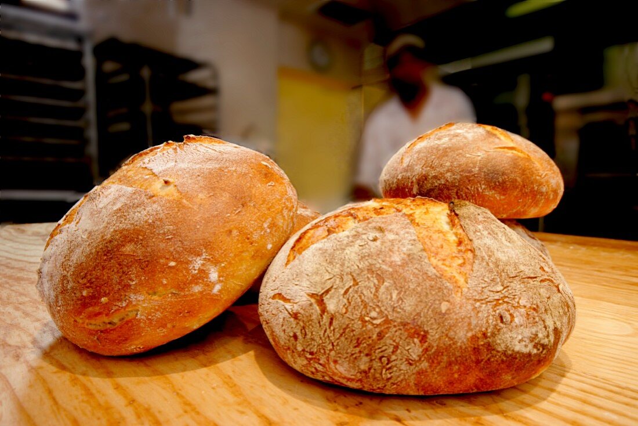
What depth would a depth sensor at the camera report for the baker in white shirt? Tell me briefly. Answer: The baker in white shirt is at a depth of 162 cm.
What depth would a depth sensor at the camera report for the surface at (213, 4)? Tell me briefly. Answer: In this image, the depth of the surface at (213, 4) is roughly 167 cm.
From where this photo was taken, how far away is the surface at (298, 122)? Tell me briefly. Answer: Measured from the camera, the surface at (298, 122) is 156 cm away.
